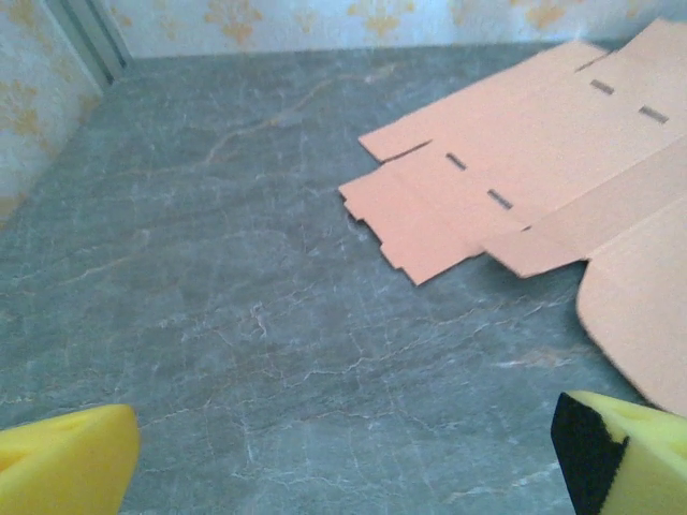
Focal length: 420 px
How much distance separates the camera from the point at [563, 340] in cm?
About 22.0 cm.

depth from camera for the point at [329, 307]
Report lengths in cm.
About 24.8 cm.

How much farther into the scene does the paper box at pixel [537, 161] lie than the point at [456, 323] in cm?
About 6.3 cm.

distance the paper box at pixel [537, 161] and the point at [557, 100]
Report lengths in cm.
About 7.6 cm.

